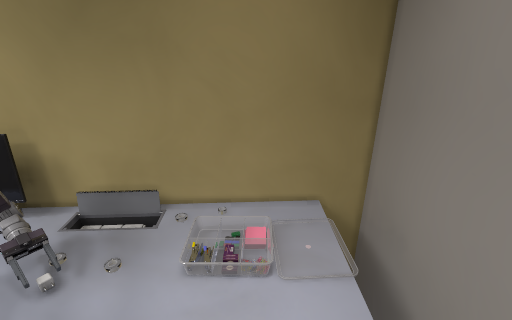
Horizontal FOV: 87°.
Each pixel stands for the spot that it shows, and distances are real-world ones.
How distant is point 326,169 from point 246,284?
2.043ft

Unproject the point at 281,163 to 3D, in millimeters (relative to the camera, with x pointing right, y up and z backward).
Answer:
(114, -16, -1211)

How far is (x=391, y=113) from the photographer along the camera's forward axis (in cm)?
103.7

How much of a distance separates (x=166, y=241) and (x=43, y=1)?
3.110 feet

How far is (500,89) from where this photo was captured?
23.11 inches

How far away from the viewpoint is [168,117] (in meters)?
1.114

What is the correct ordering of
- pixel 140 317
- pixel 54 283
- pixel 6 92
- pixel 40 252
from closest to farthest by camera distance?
1. pixel 140 317
2. pixel 54 283
3. pixel 40 252
4. pixel 6 92

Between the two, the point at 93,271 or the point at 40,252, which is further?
the point at 40,252

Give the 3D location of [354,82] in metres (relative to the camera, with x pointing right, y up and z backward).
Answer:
(0.391, 0.308, -1.081)

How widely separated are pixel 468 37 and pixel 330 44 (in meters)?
0.449

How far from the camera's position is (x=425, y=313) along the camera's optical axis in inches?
33.85

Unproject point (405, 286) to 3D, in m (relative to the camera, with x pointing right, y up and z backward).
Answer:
(0.532, -0.450, -0.969)

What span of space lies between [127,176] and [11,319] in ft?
1.970

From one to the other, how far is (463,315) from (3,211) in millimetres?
1391

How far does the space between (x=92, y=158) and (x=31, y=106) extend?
0.960 feet

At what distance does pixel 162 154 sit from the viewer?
117.7 cm

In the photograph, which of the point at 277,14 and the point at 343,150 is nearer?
the point at 277,14

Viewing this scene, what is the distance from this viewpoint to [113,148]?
116.0cm

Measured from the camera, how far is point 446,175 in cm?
75.4

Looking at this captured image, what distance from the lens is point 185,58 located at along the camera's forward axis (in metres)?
1.027

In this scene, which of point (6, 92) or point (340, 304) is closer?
point (340, 304)

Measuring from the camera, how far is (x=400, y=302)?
3.294 feet

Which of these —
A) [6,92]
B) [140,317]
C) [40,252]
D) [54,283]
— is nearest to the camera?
[140,317]
